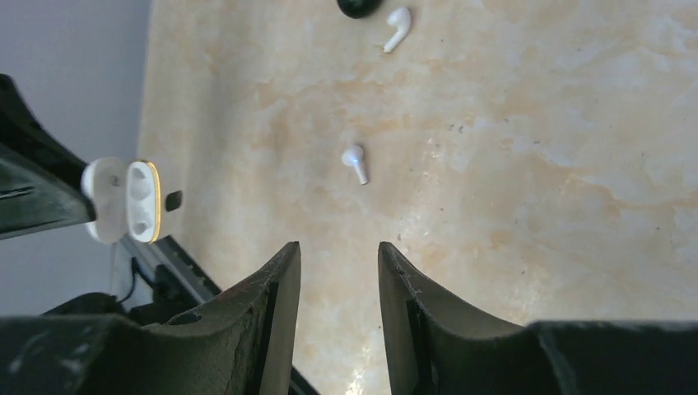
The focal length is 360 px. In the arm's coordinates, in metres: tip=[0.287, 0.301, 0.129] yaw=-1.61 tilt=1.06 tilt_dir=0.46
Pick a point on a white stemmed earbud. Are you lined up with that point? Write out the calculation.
White stemmed earbud: at (398, 20)
Where the gripper would land if lowered vertically: (454, 231)
Offset right in the picture ~ -0.033 m
Offset up in the picture ~ 0.146 m
Picture right, in the arm's axes = (cos(yaw), sin(yaw)) = (cos(-1.61), sin(-1.61)) = (-0.039, -0.999)
Picture up, in the arm's axes = (-sin(yaw), cos(yaw)) = (0.999, -0.039)
Move = offset right * picture right + offset up * picture up = -0.033 * (-0.039, -0.999) + 0.146 * (0.999, -0.039) = (0.147, 0.027) m
New position = tip + move = (0.287, 0.301) + (0.147, 0.027) = (0.434, 0.328) m
Distance to move = sqrt(0.147**2 + 0.027**2) = 0.149 m
Lined up (within 0.02 m)? 0.149 >= 0.02, so no
